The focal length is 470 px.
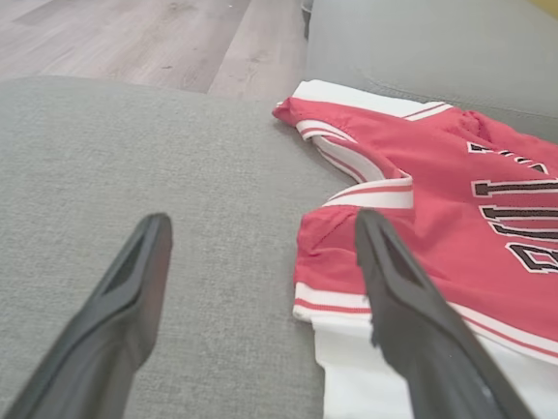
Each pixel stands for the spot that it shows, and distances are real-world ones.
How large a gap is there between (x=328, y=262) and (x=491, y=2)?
1060mm

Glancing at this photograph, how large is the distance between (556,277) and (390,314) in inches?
9.28

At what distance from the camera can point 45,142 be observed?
33.4 cm

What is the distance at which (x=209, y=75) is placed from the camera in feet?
4.607

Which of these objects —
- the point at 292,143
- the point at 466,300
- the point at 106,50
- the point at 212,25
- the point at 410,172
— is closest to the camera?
the point at 466,300

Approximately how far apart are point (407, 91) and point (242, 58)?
1043 millimetres

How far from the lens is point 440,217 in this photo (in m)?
0.300

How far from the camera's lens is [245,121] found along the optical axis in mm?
402

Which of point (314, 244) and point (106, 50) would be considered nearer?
point (314, 244)

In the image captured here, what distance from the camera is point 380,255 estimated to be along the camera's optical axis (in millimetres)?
90

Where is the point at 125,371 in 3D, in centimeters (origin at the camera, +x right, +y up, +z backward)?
(-2.4, -2.6, -7.5)

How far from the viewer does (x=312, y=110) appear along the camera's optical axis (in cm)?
37.8

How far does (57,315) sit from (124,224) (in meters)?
0.068

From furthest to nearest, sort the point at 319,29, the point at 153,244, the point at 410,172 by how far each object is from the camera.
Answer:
the point at 319,29
the point at 410,172
the point at 153,244

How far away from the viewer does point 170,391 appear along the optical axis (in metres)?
0.197

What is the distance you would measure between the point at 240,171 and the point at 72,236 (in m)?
0.120

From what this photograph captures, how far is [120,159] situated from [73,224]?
0.073 metres

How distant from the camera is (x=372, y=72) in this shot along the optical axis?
2.192 feet

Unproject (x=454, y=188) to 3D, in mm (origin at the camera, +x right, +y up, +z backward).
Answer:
(116, 14, -318)

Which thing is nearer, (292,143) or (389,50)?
(292,143)

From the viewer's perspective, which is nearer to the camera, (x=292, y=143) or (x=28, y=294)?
(x=28, y=294)

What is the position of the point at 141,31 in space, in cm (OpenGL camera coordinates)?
(-48.7, 63.3, -162.4)

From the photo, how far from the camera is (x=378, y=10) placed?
86.3cm
